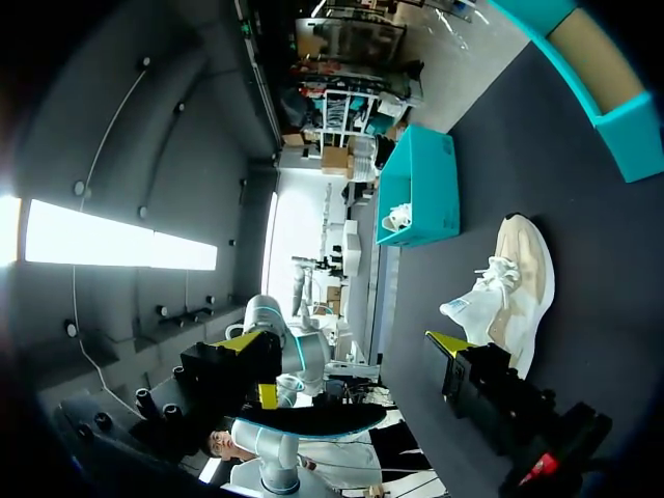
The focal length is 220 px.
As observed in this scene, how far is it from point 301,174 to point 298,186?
299 mm

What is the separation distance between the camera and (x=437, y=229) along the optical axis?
48.7 centimetres

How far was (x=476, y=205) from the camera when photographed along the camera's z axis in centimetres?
42.5

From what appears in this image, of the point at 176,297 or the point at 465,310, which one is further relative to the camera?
the point at 176,297

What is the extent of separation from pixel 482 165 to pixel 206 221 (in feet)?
13.710

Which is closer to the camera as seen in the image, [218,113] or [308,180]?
[218,113]

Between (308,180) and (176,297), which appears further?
(308,180)

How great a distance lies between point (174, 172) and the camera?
223.2 cm

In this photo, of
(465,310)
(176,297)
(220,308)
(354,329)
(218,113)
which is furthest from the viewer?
(220,308)

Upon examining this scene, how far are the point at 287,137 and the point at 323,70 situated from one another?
86.65 inches

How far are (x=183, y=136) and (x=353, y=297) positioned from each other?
331.6cm

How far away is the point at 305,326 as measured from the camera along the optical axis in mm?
1598

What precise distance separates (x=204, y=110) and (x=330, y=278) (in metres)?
4.172

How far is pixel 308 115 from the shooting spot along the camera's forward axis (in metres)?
3.121

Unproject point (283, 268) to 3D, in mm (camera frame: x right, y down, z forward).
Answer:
(-1407, 283, 4759)

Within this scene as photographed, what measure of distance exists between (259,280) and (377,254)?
398.2 cm

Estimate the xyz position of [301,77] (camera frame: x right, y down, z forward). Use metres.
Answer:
(-0.650, -2.575, 2.320)

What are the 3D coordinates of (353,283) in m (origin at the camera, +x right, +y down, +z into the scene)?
(0.079, 0.322, 2.483)

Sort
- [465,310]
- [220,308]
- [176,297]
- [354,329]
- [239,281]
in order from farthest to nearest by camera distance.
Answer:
1. [239,281]
2. [220,308]
3. [176,297]
4. [354,329]
5. [465,310]

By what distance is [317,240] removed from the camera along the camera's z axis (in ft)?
15.455

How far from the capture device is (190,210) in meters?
2.824

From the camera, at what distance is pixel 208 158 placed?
2.988 meters

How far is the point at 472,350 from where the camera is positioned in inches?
2.90
